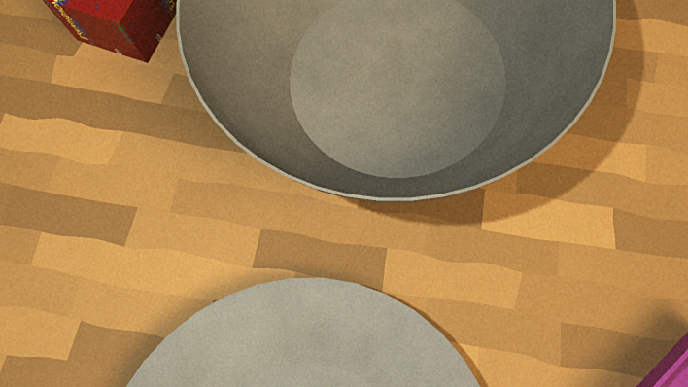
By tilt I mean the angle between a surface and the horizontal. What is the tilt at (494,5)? roughly 59 degrees
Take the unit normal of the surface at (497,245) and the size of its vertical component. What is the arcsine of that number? roughly 90 degrees
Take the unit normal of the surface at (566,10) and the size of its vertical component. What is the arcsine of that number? roughly 24 degrees
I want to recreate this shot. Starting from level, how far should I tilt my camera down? roughly 71 degrees
